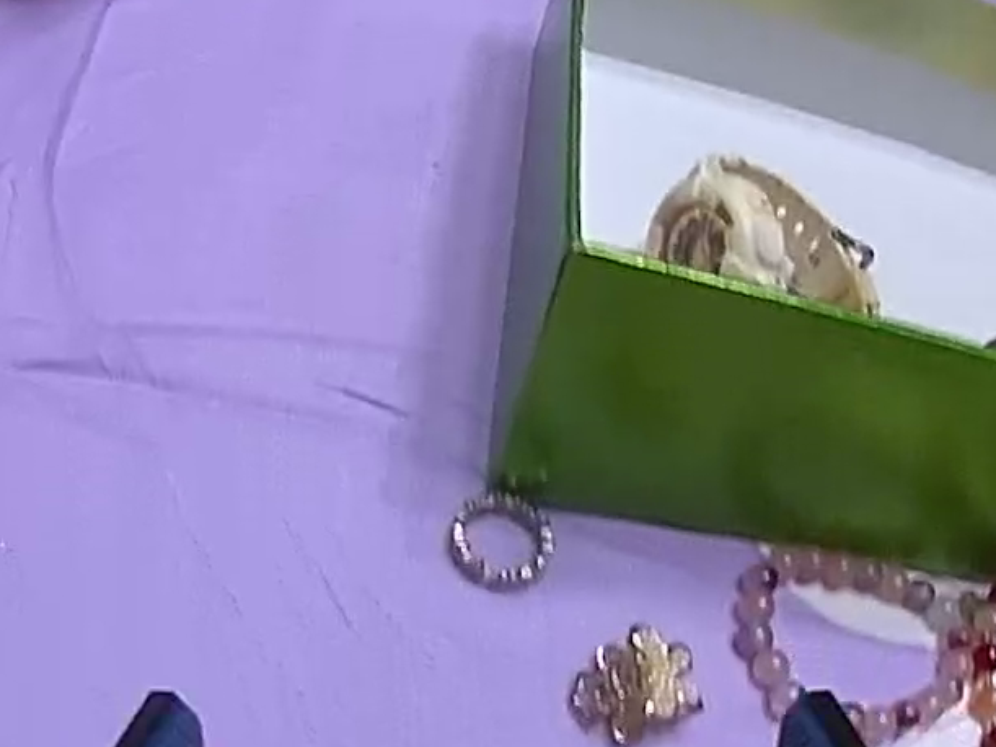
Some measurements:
The gold watch is the target; the vertical direction the green box at column 944, row 418 needs to travel in the image is up.
For the green box at column 944, row 418 to get to the gold watch, it must be dragged across the image to the left.
compared to the gold brooch, the green box at column 944, row 418 is more to the right in this shot.
For the gold brooch versus the green box at column 944, row 418 in the camera frame, the vertical direction is down.
